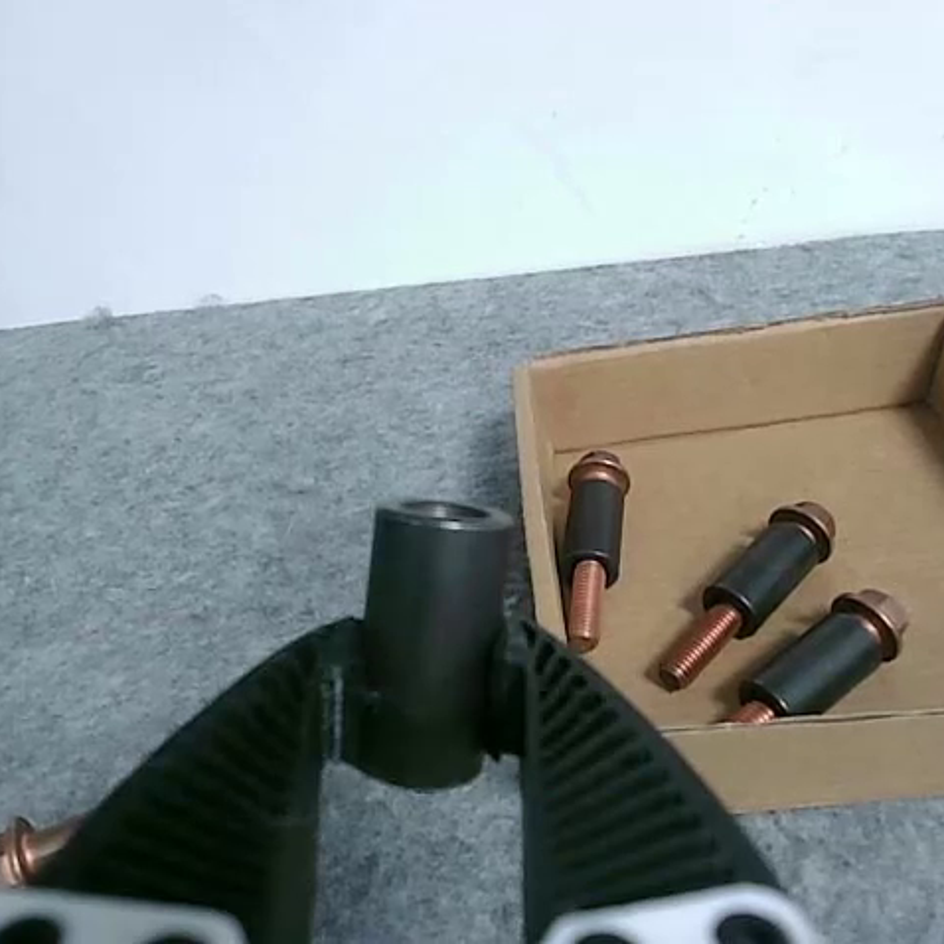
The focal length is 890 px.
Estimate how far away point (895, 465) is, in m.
0.29
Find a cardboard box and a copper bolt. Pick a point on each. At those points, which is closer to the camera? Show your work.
Cardboard box: at (907, 419), depth: about 31.1 cm
Copper bolt: at (595, 520), depth: about 27.3 cm
Depths: 27.3 < 31.1
Answer: copper bolt
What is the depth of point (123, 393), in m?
0.41
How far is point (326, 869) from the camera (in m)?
0.21
